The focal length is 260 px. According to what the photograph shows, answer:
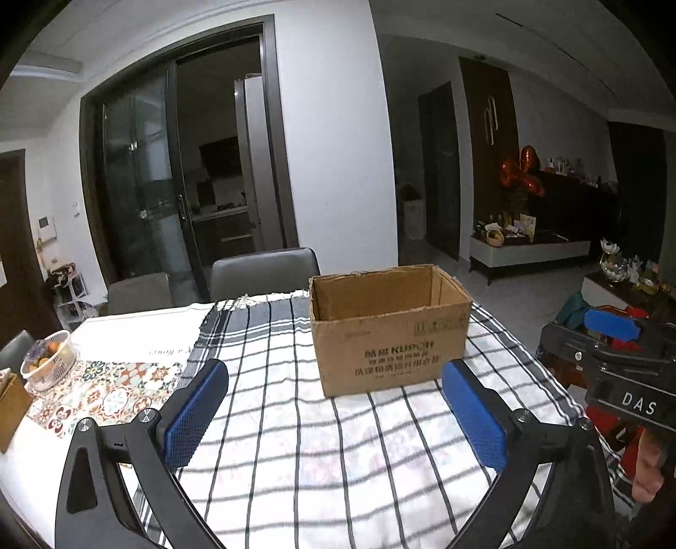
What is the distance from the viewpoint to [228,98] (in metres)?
2.68

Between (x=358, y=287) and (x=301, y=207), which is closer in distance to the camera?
(x=358, y=287)

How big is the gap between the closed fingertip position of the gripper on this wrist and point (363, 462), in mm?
249

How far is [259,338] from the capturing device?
1.870ft

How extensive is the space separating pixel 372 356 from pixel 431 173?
11.114 feet

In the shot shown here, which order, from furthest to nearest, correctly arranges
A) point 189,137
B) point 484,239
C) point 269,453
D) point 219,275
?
1. point 189,137
2. point 484,239
3. point 219,275
4. point 269,453

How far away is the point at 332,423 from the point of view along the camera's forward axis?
347 mm

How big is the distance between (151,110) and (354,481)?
6.768 feet

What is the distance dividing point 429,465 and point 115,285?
44.76 inches

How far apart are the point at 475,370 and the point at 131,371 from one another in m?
0.75

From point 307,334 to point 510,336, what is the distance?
448mm

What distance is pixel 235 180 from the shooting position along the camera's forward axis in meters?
3.32

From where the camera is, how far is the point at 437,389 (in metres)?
0.38

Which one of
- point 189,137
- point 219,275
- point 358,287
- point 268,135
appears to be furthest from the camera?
point 189,137

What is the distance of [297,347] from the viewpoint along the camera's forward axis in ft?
1.73

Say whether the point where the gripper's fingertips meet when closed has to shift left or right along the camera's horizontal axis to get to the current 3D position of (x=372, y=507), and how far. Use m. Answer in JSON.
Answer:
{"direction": "right", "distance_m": 0.043}

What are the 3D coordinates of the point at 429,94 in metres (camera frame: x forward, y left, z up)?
(2.443, -1.194, 2.430)

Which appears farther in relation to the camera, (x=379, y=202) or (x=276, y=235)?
(x=276, y=235)

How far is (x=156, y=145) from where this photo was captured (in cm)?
120.4

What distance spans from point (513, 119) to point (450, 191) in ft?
3.93

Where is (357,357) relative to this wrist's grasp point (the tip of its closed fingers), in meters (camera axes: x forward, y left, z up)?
(0.225, -0.032, -0.063)

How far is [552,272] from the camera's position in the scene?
2254mm

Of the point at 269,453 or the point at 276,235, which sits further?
the point at 276,235

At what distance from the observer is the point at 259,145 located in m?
1.36

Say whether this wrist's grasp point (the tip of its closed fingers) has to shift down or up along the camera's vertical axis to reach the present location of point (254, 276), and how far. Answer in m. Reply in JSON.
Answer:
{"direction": "up", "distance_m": 0.070}

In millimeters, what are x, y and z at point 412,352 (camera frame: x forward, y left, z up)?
(361, -113, -95)

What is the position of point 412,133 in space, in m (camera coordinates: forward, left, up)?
(3.110, -1.109, 2.193)
